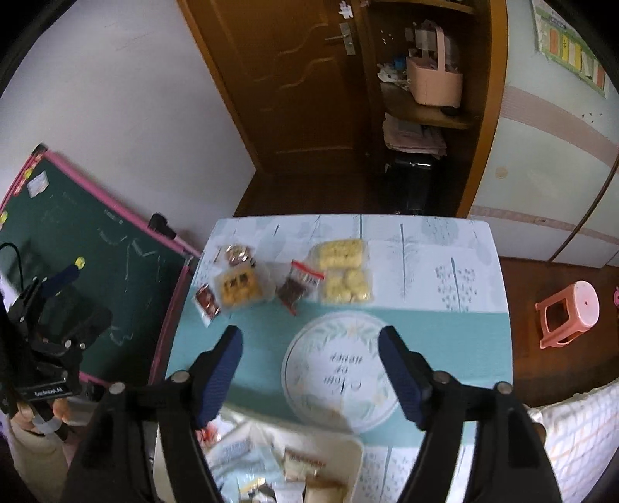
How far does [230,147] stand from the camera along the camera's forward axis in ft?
4.319

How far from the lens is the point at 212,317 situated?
0.440 m

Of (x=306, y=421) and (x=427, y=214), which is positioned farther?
(x=427, y=214)

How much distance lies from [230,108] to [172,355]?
4.722 feet

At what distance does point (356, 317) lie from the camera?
15.21 inches

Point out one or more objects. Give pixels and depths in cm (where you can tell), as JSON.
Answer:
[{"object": "green chalkboard", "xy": [97, 239]}, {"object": "plate", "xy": [340, 371], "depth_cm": 34.7}]

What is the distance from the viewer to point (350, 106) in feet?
3.636

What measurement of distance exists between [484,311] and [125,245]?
2.910 feet

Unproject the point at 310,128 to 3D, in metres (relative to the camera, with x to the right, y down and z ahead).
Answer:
(0.002, -0.863, 1.299)

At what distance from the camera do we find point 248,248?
0.487 meters

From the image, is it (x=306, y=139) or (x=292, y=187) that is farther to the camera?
(x=292, y=187)

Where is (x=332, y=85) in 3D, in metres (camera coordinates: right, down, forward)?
(0.120, -0.985, 1.009)

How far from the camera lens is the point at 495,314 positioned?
1.048 feet

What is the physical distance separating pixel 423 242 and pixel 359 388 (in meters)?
0.293

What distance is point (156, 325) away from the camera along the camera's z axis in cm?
59.9

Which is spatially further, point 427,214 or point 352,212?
point 352,212

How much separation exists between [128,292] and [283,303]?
19.38 inches

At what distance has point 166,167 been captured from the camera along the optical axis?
34.82 inches
